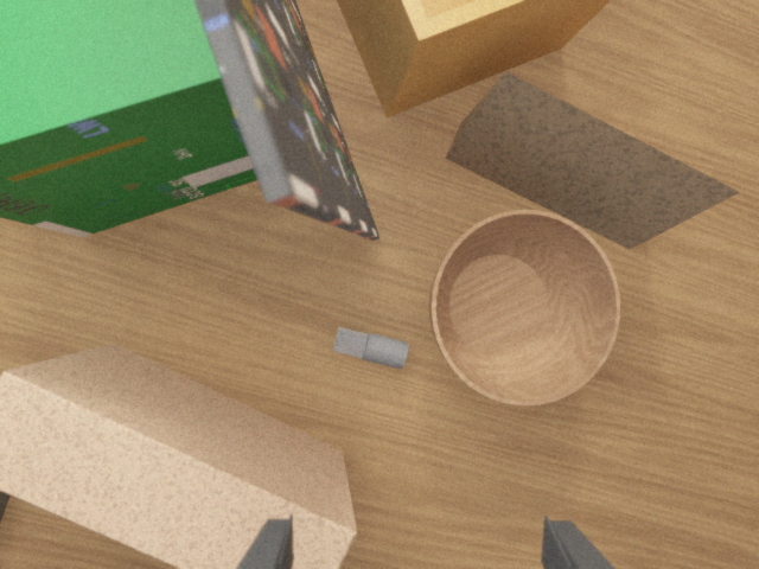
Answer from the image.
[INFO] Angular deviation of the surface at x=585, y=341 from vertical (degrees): 18°
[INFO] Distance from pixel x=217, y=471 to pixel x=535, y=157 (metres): 0.190 m
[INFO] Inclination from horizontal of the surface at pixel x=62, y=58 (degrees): 0°
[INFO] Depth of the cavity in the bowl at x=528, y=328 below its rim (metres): 0.038 m
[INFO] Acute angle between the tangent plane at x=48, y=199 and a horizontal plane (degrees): 90°
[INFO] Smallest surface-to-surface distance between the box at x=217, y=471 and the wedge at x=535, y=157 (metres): 0.155 m
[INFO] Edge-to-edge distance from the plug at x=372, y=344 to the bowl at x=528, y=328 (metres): 0.017 m
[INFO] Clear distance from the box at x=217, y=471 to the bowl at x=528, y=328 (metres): 0.064 m
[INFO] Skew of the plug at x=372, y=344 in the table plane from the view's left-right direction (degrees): 15°
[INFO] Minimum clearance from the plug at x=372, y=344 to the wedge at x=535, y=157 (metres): 0.094 m
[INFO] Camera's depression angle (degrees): 83°
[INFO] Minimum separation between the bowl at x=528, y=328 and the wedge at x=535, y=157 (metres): 0.026 m
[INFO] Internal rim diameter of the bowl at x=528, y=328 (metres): 0.082 m
